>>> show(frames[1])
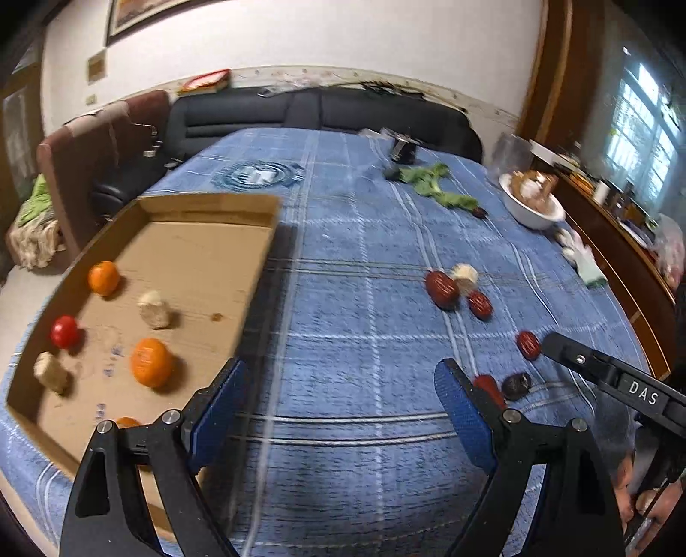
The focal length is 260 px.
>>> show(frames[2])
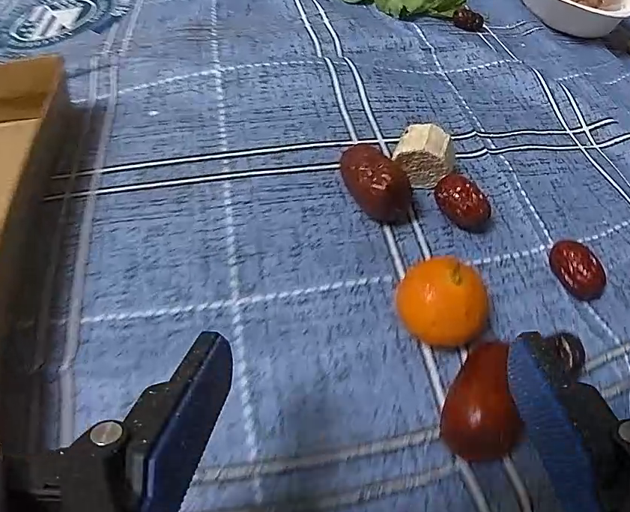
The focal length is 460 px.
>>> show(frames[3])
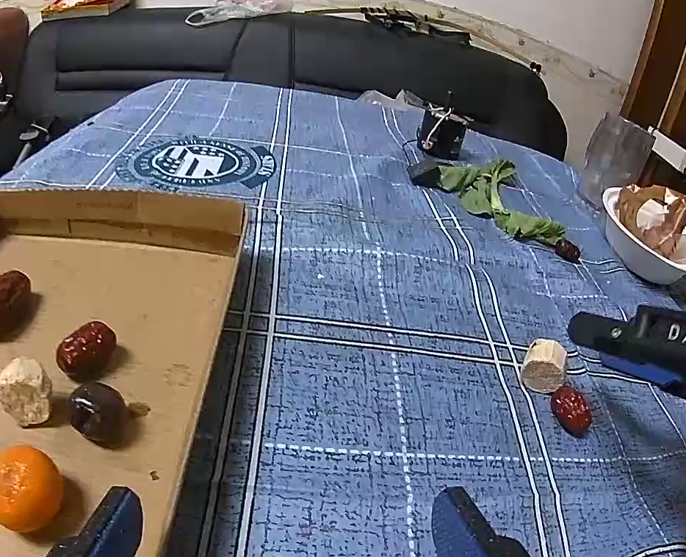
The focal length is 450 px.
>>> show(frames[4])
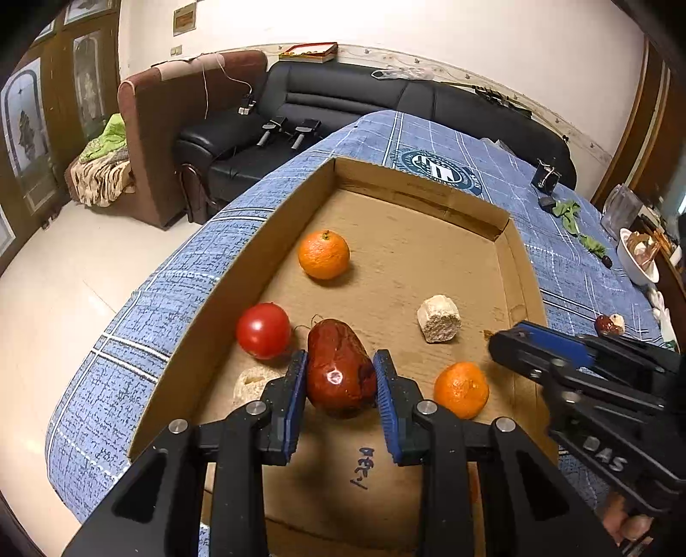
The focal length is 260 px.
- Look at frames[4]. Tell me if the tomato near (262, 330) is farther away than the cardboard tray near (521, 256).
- No.
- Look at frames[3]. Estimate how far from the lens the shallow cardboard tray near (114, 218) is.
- 27.9 centimetres.
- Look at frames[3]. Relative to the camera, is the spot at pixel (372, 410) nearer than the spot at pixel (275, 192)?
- Yes.
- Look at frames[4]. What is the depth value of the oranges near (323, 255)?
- 17.0 centimetres.
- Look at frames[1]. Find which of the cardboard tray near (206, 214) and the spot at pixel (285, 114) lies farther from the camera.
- The spot at pixel (285, 114).
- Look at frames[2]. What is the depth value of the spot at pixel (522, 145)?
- 25.6 centimetres.
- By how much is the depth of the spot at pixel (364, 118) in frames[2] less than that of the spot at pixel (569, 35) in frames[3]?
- 107.7 centimetres.
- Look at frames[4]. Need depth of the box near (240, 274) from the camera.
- 15.0 centimetres.
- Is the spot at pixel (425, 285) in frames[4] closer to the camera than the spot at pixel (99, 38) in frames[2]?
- Yes.
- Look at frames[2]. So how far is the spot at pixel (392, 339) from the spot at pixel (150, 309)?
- 9.9 centimetres.
